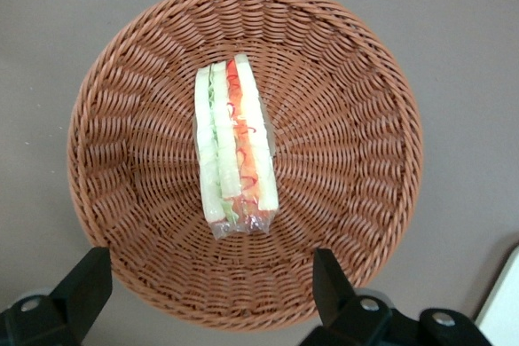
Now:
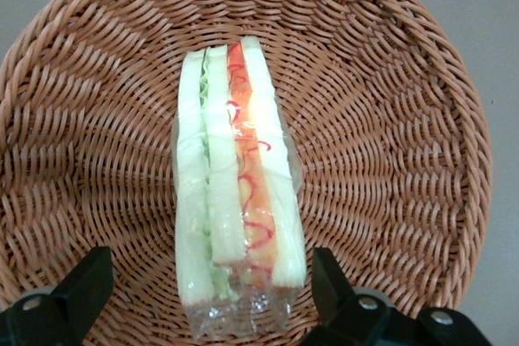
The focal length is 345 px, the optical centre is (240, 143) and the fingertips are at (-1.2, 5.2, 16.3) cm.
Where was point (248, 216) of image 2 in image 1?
[242, 173]
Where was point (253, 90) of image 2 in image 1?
[243, 94]
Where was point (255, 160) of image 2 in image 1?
[246, 139]
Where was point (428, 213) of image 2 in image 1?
[383, 168]
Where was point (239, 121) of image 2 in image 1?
[235, 115]
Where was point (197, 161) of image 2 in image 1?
[210, 143]
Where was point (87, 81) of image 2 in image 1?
[131, 96]
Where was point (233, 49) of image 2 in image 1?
[230, 64]
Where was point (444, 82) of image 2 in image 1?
[380, 73]
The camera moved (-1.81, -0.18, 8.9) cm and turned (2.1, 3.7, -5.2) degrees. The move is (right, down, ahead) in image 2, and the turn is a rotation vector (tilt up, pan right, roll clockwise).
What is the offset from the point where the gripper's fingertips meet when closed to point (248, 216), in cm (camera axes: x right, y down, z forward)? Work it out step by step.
Same point in image 1: (242, 173)
Lens distortion: small
Without the rotation = (242, 173) rotated by (-2.1, -3.7, 5.2) degrees = (216, 185)
Disparity in x = 216 - 248 = -32 px
Pixels from centre = 216 - 240 = -24 px
Depth = (focal length × move right - pixels from centre × move ahead) / disparity = (345 × (-1.81) - (-24) × 8.9) / (-32) = (-624.45 - (-213.6)) / (-32) = -410.85 / (-32) = 12.8 cm
Right of the camera = (x - centre x) × depth / focal length = (248 - 240) × 12.8 / 345 = 0.3 cm
Down from the camera = (y - centre y) × depth / focal length = (216 - 143) × 12.8 / 345 = 2.7 cm
From the fingertips = (right, down, depth) - fingertips = (0.3, 2.7, 12.8) - (-1.2, 5.2, 16.3) = (1.5, -2.5, -3.5) cm
Would closing now pinch that exact spot? no
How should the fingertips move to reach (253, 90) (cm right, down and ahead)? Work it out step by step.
Same point in image 1: (243, 94)
Lens distortion: small
Without the rotation = (243, 94) rotated by (-2.1, -3.7, 5.2) degrees = (225, 106)
Disparity in x = 225 - 253 = -28 px
Pixels from centre = 225 - 240 = -15 px
Depth = (focal length × move right - pixels from centre × move ahead) / disparity = (345 × (-1.81) - (-15) × 8.9) / (-28) = (-624.45 - (-133.5)) / (-28) = -490.95 / (-28) = 17.5 cm
Right of the camera = (x - centre x) × depth / focal length = (253 - 240) × 17.5 / 345 = 0.7 cm
Down from the camera = (y - centre y) × depth / focal length = (90 - 143) × 17.5 / 345 = -2.7 cm
From the fingertips = (right, down, depth) - fingertips = (0.7, -2.7, 17.5) - (-1.2, 5.2, 16.3) = (1.9, -7.9, 1.2) cm
Would closing now pinch that exact spot? no
